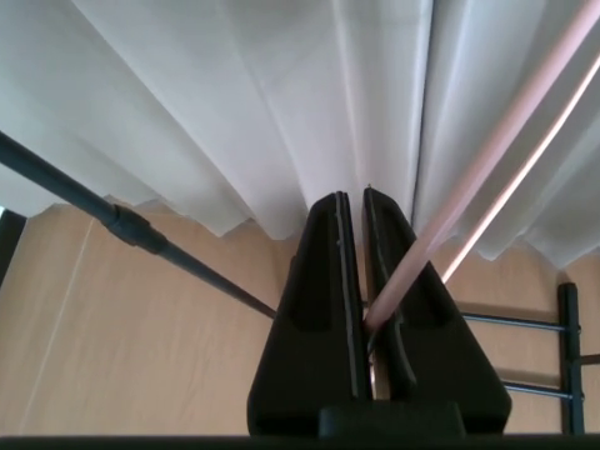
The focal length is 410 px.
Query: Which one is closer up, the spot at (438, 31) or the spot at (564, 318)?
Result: Looks like the spot at (438, 31).
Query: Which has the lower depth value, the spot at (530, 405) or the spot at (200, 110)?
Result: It's the spot at (200, 110).
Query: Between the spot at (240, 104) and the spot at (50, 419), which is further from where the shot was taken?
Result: It's the spot at (50, 419).
